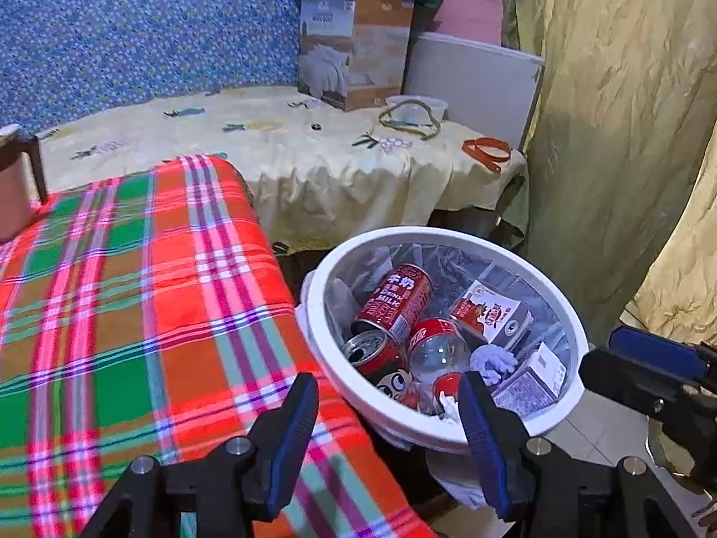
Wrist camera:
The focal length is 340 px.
- With sorted(objs, key=lambda o: o.x), would the small carton @ [492, 312] appear after or before a detection at the image's centre column? Answer in JSON.
- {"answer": "after"}
- If you faced the camera, which of your ears, left or right, would be farther from the small carton @ [492, 312]? Answer in JSON.
- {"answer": "right"}
